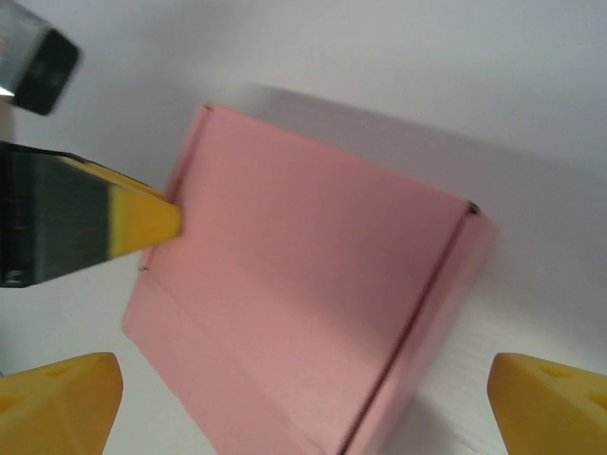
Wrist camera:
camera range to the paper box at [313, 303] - 15 cm
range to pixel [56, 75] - 19 cm
